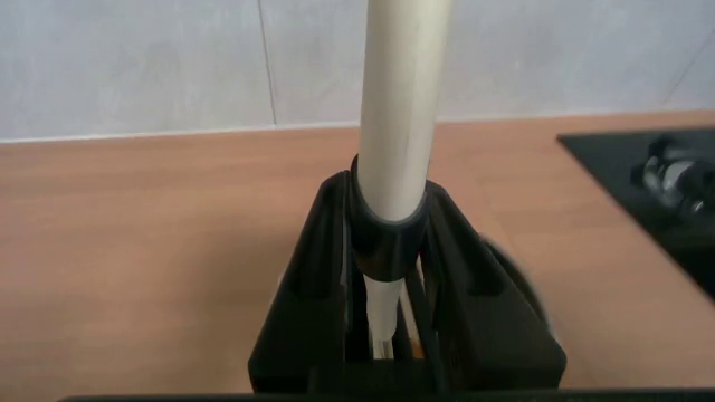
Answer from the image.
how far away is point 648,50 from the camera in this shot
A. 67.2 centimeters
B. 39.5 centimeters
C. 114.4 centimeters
A

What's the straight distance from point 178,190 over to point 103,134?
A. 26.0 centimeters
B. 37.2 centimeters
A

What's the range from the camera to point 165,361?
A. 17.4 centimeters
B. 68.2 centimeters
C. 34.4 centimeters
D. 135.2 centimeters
C

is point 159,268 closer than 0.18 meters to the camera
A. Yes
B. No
B

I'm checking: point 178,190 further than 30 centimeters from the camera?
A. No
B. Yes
B

